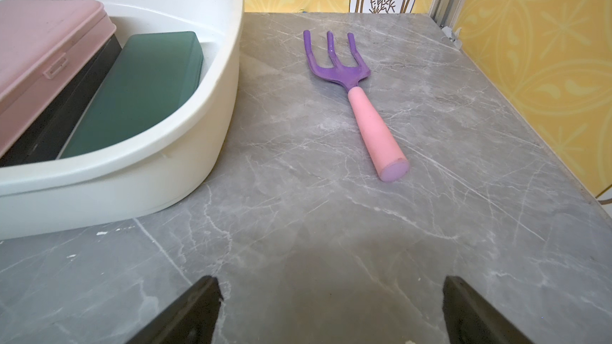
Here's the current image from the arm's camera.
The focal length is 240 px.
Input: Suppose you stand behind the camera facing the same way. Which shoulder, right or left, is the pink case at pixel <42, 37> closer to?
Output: left
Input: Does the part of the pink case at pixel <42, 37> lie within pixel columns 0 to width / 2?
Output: yes
